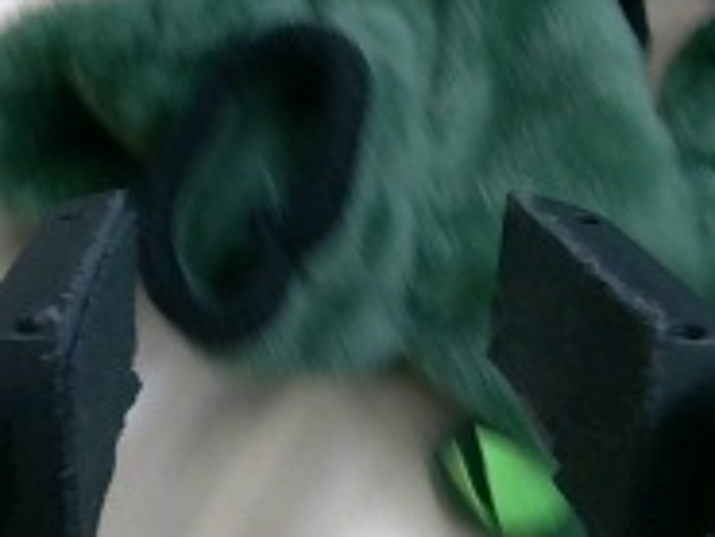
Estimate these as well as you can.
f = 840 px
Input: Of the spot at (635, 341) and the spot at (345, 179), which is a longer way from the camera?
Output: spot at (345, 179)
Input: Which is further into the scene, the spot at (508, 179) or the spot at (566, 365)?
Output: spot at (508, 179)
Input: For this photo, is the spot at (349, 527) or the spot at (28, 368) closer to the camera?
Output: spot at (28, 368)
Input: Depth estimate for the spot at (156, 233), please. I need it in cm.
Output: 15
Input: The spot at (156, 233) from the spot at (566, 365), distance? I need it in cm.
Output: 8
